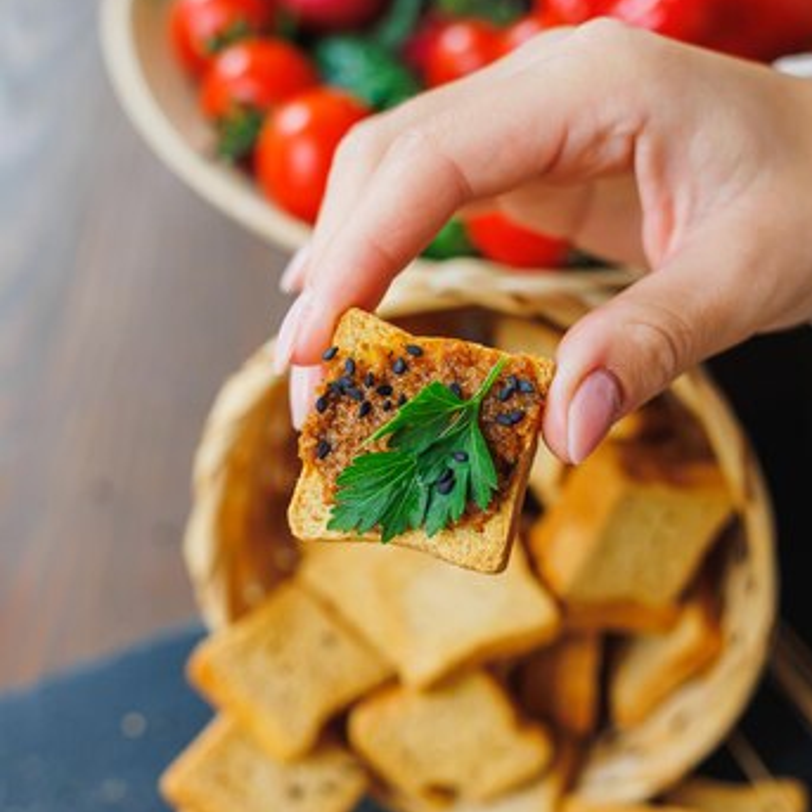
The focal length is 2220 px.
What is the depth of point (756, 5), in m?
0.60
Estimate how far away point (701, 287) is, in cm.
44.6
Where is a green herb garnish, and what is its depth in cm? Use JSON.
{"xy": [420, 467], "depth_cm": 42.4}
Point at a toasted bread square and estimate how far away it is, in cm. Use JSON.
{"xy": [379, 396], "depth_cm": 43.2}
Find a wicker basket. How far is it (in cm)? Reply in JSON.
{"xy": [266, 545], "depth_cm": 57.6}
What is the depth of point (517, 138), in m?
0.46
